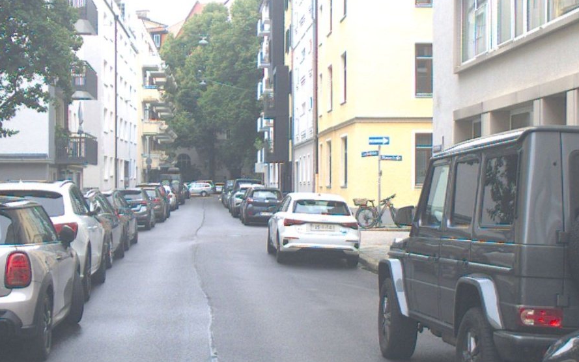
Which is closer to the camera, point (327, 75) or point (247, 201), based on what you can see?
point (247, 201)

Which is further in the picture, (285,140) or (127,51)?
(127,51)

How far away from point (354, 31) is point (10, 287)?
32.8 metres

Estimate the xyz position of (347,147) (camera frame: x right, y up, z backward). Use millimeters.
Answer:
(2437, 1346, -44580)

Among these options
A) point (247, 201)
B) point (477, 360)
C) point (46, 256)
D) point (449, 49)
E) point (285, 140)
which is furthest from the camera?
point (285, 140)

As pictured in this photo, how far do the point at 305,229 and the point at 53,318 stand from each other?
40.9 feet

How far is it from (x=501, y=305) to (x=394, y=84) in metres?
34.0

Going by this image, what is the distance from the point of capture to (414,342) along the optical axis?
1000 centimetres

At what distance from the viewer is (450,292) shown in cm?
862

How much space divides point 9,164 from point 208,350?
32.3 meters

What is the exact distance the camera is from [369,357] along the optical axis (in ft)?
33.2

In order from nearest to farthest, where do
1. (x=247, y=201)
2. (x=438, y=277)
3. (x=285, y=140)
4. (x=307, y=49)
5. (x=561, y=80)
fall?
(x=438, y=277), (x=561, y=80), (x=247, y=201), (x=307, y=49), (x=285, y=140)

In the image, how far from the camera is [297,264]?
2184cm

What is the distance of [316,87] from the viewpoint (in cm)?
5405

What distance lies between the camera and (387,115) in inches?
1603

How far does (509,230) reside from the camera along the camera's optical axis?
716 cm

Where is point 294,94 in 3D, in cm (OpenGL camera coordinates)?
(33, 516, -6580)

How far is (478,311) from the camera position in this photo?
7.39 m

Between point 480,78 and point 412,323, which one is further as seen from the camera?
point 480,78

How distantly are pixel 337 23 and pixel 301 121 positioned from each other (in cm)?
1565

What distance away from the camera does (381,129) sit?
1600 inches

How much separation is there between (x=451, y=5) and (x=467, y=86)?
2.40 metres

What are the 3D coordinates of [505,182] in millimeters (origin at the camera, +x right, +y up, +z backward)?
(1493, -13, -7359)
